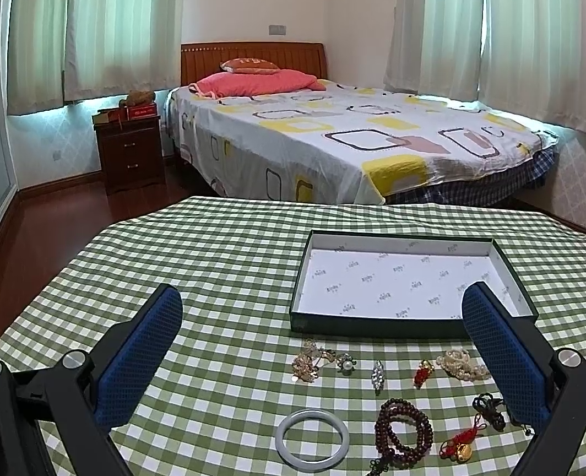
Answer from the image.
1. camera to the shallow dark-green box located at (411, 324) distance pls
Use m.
0.382 meters.
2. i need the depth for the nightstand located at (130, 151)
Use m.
2.027 meters.
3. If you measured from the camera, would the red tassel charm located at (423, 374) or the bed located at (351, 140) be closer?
The red tassel charm.
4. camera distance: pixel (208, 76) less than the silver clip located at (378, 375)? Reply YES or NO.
NO.
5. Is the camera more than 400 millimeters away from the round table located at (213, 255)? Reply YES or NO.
YES.
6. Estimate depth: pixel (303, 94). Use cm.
210.7 centimeters.
